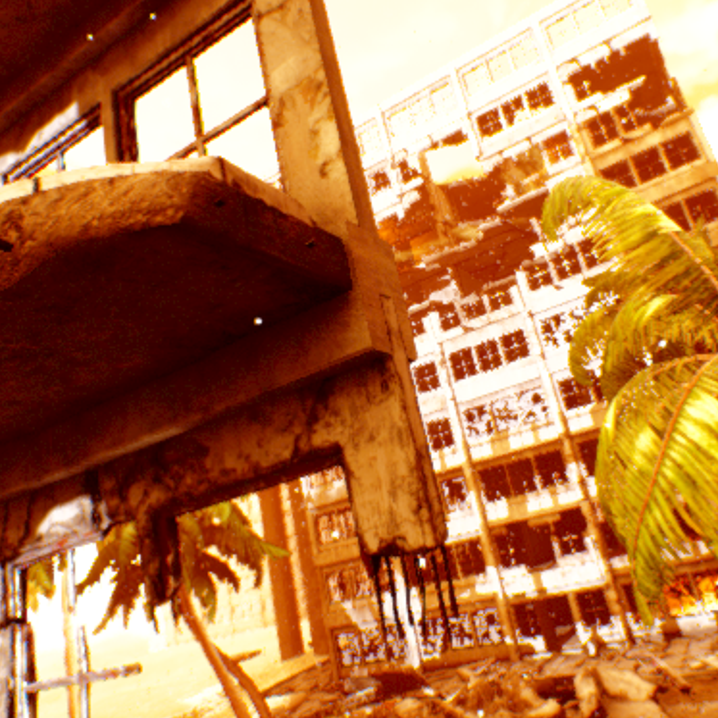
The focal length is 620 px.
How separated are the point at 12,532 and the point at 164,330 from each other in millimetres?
2382

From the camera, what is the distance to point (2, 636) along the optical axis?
4.32m

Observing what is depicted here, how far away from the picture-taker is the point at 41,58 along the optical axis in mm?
4880

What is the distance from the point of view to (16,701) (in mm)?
4221

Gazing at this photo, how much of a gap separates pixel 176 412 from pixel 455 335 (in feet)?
94.0

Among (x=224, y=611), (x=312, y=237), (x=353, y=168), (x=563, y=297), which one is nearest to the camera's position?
(x=312, y=237)

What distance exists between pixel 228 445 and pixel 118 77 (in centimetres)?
291

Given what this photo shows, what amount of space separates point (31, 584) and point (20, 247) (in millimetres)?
62423

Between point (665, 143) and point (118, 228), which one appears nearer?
point (118, 228)

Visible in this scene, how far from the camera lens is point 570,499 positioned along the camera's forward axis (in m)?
27.2

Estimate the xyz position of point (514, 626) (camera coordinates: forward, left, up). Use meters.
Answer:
(28.07, -7.15, -11.93)

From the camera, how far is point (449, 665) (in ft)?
97.1

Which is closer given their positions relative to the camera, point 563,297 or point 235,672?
point 235,672

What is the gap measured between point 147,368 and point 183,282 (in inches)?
42.2

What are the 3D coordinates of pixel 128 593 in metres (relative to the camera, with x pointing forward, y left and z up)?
(24.83, 8.54, -8.73)

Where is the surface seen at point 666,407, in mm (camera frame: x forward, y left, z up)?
(5964, -3107, -469)

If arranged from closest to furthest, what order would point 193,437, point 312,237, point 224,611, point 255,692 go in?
point 312,237, point 193,437, point 255,692, point 224,611

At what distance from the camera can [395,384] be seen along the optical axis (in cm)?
294

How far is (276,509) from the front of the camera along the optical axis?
47.4m

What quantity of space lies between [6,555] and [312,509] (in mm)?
31323

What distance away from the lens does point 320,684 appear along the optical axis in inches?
1333

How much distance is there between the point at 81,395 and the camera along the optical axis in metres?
3.65

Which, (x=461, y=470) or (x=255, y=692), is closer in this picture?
(x=255, y=692)
